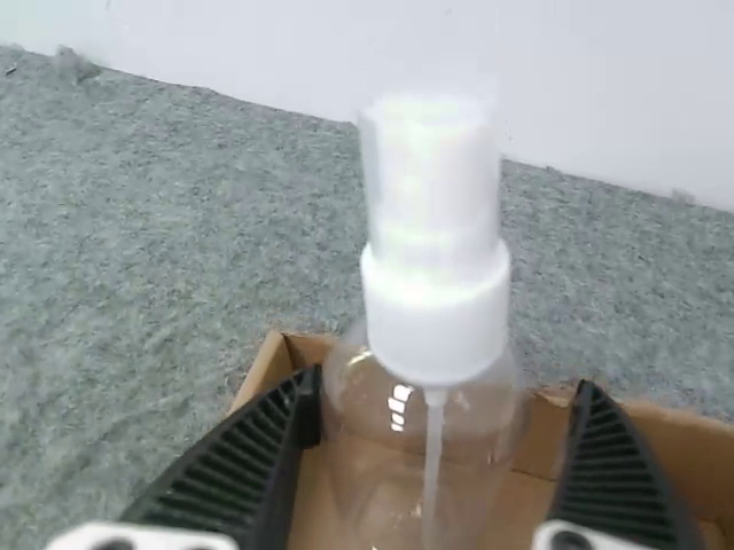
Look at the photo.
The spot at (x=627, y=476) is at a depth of eighty-seven millimetres.
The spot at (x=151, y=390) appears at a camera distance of two hundred five millimetres.
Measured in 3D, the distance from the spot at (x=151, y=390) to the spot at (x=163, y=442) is twenty-four millimetres.
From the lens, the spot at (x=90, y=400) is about two hundred three millimetres away.
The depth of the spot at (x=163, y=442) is one hundred ninety-one millimetres.
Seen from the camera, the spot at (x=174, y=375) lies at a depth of two hundred eight millimetres.
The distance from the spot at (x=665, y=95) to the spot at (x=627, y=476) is two hundred sixty-eight millimetres.
